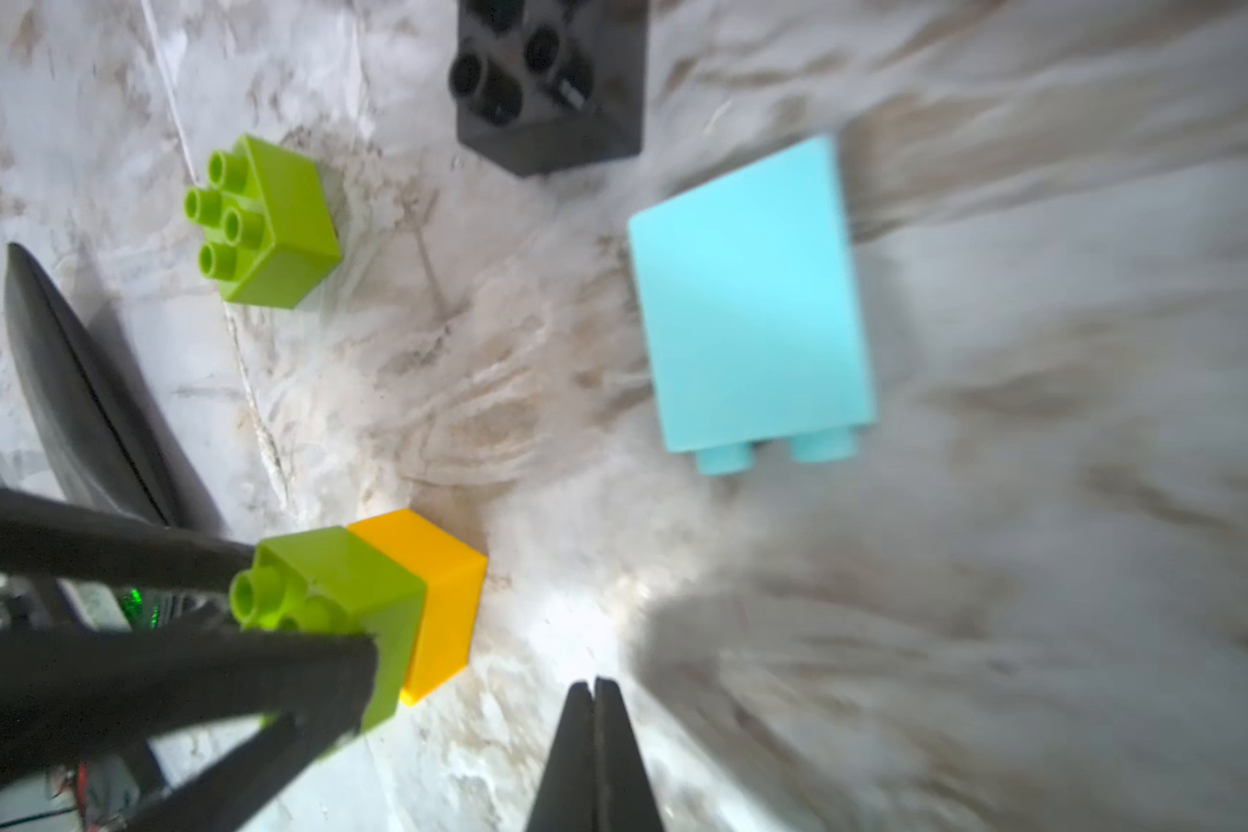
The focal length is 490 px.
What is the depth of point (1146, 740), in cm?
6.8
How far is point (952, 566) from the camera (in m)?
0.077
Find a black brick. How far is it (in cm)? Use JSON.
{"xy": [547, 82], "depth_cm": 7.9}
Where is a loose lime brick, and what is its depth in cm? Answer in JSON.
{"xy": [272, 224], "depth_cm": 12.8}
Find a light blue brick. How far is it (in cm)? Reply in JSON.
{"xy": [750, 300], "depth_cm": 7.4}
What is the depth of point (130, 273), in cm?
21.4
